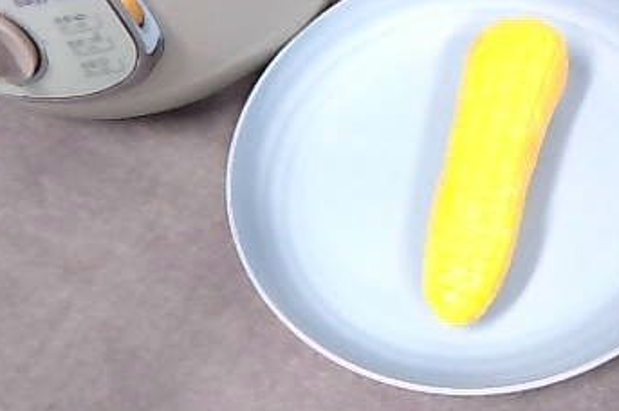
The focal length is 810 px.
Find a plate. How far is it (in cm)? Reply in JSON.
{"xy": [331, 190], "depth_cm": 36.0}
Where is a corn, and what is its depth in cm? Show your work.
Location: (495, 172)
Endpoints: (440, 320), (532, 16)
Apparent span = sqrt((532 - 440)**2 + (320 - 16)**2) = 318 px
Physical span ~ 13.1 cm
Distance = focal length * physical span / apparent span = 810 * 13.1 / 318 = 33.4 cm
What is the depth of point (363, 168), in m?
0.36
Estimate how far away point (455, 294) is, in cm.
30.3
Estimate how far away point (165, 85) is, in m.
0.35
